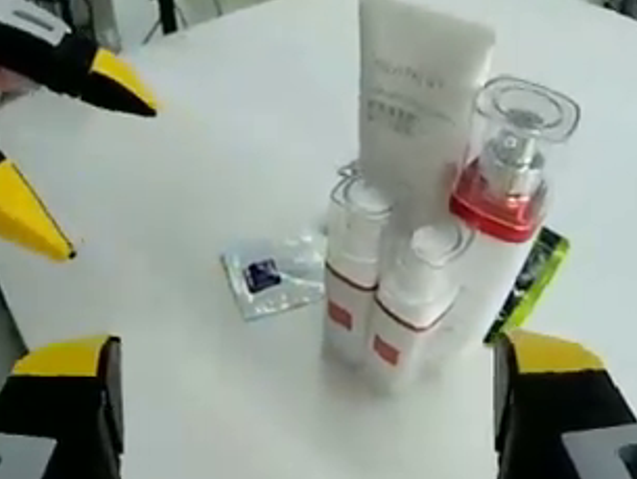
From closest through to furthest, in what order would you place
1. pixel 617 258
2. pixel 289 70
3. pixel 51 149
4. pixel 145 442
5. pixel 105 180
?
pixel 145 442 → pixel 617 258 → pixel 105 180 → pixel 51 149 → pixel 289 70

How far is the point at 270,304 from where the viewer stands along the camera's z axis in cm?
28.3

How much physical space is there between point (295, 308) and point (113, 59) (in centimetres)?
18.8

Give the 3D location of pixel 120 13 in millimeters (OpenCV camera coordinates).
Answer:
(-990, -1068, 1808)

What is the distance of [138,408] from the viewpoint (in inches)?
9.04

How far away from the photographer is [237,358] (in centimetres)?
25.7

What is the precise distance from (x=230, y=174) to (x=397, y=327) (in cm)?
23.7

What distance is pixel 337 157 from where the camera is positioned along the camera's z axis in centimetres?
39.1

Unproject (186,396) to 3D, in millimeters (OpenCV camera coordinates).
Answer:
(-74, 94, 238)

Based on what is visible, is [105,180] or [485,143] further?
[105,180]

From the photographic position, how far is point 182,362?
0.253 meters

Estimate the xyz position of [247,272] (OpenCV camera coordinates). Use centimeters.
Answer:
(-4.8, 2.3, 29.8)

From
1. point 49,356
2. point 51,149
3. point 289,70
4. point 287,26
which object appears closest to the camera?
point 49,356

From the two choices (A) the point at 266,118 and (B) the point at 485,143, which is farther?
(A) the point at 266,118

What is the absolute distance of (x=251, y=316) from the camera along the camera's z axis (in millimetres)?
278

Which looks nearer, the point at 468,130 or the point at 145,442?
the point at 468,130

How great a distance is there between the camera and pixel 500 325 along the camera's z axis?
26.6 centimetres

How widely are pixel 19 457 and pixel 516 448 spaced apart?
94 mm

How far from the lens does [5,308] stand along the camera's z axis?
0.269 m

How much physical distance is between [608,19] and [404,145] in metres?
0.934

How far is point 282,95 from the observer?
46.8 centimetres

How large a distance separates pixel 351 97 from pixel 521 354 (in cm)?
40.9

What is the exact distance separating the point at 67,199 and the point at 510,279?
34.9 cm
